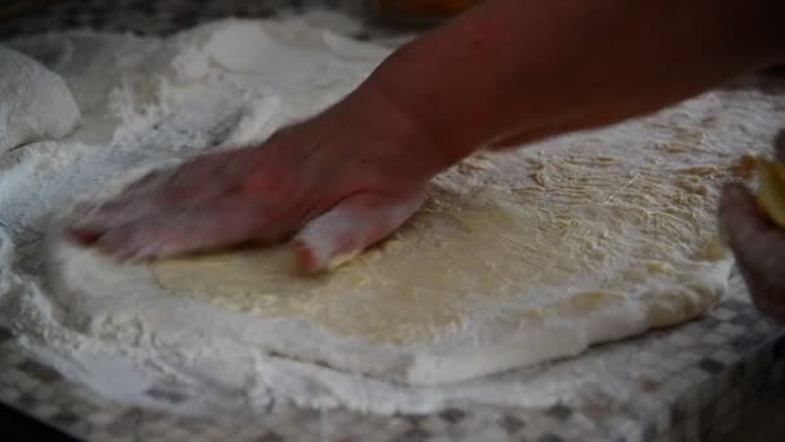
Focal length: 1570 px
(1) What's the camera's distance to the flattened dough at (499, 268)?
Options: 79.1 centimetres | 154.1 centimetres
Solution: 79.1 centimetres
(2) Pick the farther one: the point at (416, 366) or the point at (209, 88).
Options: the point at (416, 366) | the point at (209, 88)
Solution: the point at (209, 88)
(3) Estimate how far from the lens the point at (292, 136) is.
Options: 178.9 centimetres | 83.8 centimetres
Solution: 83.8 centimetres
